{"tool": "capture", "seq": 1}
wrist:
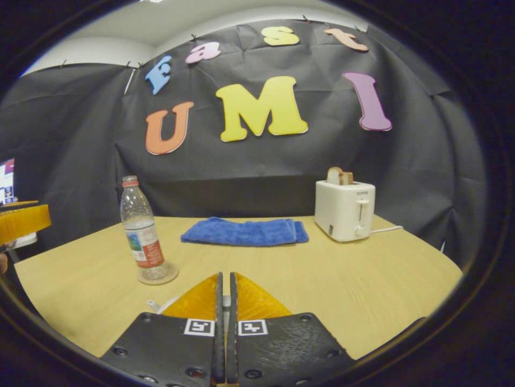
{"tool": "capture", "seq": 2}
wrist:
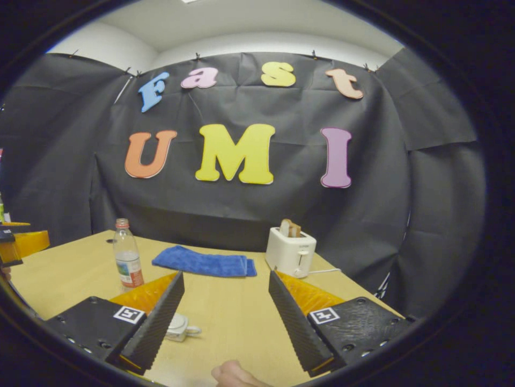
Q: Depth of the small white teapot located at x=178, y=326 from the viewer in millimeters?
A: 194 mm
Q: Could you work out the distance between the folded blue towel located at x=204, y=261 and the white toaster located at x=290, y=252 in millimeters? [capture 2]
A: 317 mm
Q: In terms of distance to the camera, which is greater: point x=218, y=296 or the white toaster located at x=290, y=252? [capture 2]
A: the white toaster located at x=290, y=252
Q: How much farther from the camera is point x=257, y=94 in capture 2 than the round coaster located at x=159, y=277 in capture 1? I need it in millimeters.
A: 526 mm
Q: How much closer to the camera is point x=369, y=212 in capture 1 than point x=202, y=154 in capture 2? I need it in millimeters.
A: 392 mm
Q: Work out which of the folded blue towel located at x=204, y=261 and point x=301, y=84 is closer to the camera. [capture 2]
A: the folded blue towel located at x=204, y=261
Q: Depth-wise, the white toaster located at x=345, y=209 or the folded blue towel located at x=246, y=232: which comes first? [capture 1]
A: the white toaster
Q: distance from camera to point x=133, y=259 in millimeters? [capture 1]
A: 348 mm
